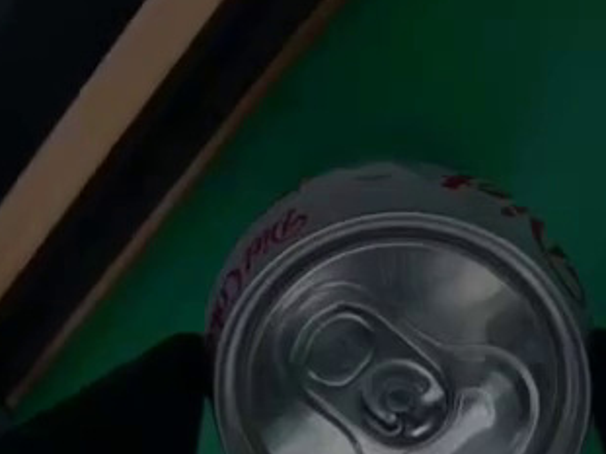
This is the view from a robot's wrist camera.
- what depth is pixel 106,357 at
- Its depth is about 8.4 inches.
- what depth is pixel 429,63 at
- Its depth is about 7.1 inches.
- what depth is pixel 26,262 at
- Its depth is about 7.5 inches.
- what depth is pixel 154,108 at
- Its depth is about 6.9 inches.
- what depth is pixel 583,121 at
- Its depth is about 7.1 inches.
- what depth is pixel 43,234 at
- Its depth is about 7.4 inches.
